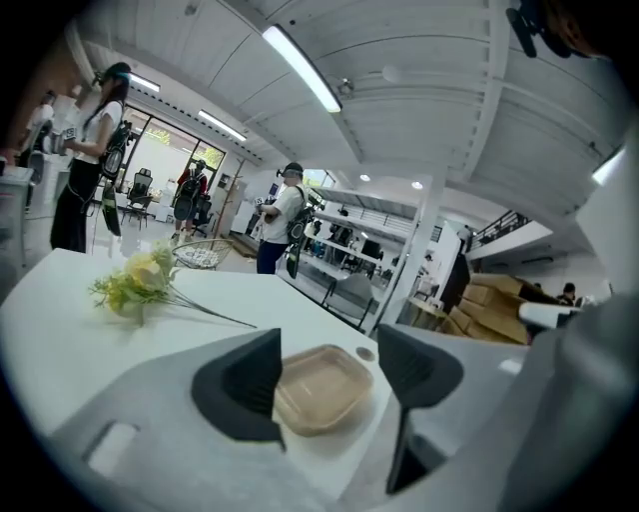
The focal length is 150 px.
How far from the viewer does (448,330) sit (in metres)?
1.43

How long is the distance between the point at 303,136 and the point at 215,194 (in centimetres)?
287.2

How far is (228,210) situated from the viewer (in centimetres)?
391.8

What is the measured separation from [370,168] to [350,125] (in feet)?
3.01

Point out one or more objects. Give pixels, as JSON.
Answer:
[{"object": "container", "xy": [320, 391]}]

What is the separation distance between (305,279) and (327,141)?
2.75m

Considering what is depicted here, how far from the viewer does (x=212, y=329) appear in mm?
232

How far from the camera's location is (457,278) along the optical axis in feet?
10.58

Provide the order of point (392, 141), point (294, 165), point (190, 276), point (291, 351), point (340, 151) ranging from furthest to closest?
point (340, 151) > point (392, 141) > point (294, 165) > point (190, 276) > point (291, 351)

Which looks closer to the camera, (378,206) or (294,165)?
(294,165)

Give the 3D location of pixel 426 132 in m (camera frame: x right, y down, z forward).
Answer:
(1.377, -1.667, 1.464)

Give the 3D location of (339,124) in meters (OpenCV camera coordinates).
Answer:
(0.228, -1.991, 1.859)

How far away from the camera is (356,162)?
269.9cm

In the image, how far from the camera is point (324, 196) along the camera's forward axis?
9.324ft

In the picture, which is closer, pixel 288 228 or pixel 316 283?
pixel 288 228

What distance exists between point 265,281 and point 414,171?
282.9 cm

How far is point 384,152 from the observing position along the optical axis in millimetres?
2281

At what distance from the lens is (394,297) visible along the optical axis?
2.04 metres
